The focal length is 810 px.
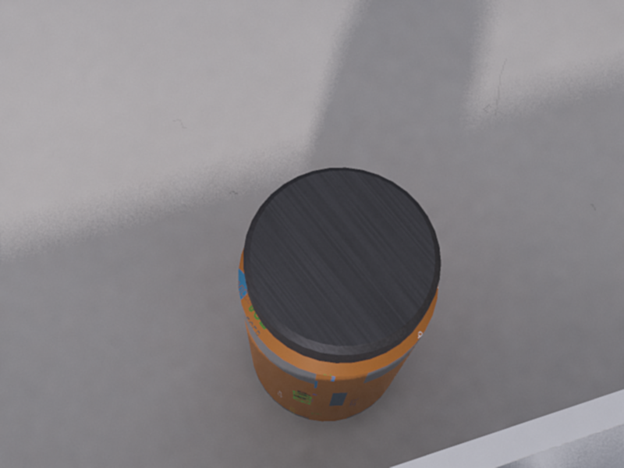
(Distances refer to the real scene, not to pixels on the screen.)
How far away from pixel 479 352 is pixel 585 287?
0.186 feet

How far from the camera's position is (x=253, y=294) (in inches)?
8.86

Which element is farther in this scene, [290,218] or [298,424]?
[298,424]

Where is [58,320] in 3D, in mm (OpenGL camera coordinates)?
(-107, -36, -343)

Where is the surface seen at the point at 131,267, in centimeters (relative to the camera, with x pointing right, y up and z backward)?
(-7.8, -1.5, -35.2)

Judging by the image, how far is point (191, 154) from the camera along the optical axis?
0.372m

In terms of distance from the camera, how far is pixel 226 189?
14.43 inches

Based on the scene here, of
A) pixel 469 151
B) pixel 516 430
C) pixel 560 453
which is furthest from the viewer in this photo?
pixel 469 151

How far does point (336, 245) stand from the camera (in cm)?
22.9

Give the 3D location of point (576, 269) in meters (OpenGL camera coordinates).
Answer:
(0.116, -0.016, -0.358)

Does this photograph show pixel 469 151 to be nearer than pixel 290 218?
No

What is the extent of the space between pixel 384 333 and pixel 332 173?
1.95 inches

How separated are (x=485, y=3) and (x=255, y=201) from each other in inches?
6.14

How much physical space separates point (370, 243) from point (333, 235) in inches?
0.42

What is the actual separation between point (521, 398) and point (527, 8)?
19.4 centimetres

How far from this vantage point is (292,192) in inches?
9.25

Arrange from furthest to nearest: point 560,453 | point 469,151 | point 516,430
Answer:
point 469,151 → point 560,453 → point 516,430

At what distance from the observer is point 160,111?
1.245 ft

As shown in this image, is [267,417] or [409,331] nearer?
[409,331]

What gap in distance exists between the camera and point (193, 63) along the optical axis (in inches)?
15.32

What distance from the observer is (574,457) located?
1.070 feet

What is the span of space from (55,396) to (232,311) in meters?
0.080

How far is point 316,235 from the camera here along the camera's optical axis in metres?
0.230
